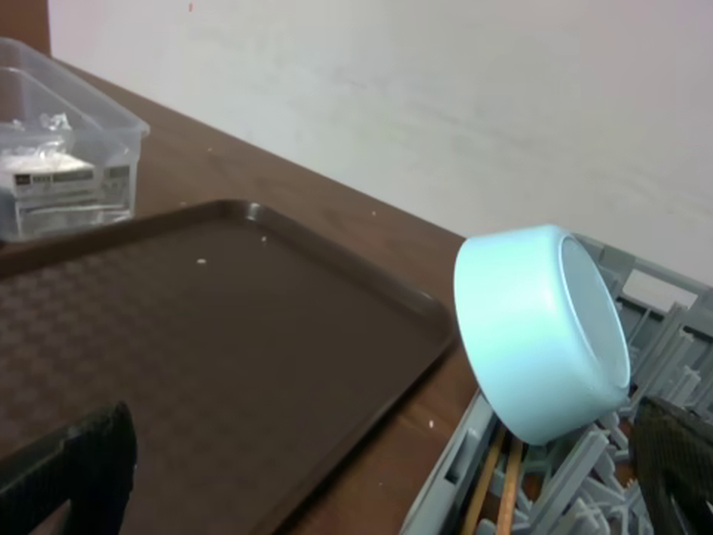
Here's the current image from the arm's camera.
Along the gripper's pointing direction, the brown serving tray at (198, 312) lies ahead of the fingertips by 0.257 meters.
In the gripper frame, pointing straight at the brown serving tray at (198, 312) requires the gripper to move down.
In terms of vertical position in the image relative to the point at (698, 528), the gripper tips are further up.
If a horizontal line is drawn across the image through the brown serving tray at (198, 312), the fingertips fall below it.
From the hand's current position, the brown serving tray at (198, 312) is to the left.
